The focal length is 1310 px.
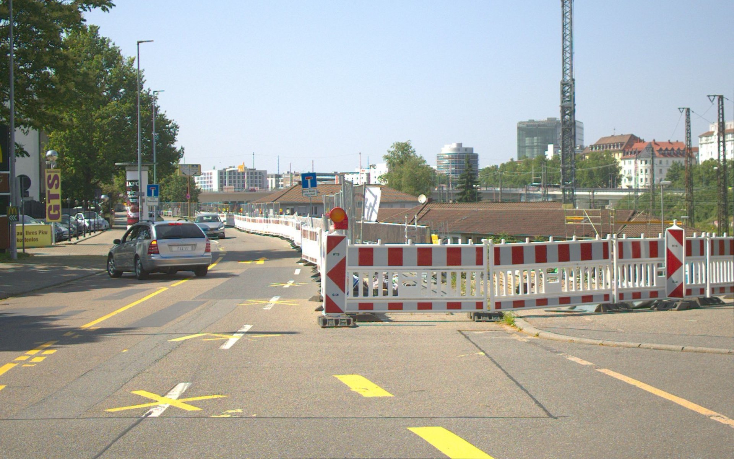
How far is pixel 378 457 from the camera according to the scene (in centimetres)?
787

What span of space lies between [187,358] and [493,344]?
12.0ft

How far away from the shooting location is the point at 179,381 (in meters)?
11.6

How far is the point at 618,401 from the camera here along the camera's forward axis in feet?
33.9

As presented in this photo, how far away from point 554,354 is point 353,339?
8.62ft

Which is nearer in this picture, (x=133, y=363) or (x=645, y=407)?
(x=645, y=407)

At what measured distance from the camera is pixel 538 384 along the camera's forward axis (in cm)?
1134

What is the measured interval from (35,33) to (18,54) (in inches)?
36.1

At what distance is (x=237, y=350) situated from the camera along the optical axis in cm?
1421

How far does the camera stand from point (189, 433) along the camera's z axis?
8862 millimetres

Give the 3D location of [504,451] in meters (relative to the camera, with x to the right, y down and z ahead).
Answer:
(0.85, 1.37, 7.97)

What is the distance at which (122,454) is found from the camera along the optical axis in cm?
813

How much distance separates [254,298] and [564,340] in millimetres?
8550

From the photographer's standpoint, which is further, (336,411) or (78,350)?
(78,350)

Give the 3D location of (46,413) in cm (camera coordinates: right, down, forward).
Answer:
(-239, 140, 983)

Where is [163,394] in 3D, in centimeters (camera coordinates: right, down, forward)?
(-166, 139, 1080)

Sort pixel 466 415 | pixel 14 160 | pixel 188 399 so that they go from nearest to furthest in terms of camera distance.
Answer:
1. pixel 466 415
2. pixel 188 399
3. pixel 14 160

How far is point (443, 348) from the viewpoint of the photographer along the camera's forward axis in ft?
47.1

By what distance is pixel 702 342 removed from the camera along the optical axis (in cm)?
1425

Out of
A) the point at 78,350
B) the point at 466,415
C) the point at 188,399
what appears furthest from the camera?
the point at 78,350

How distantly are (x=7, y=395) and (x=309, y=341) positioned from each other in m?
4.77

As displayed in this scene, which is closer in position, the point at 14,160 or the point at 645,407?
the point at 645,407

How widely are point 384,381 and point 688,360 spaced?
10.9 ft
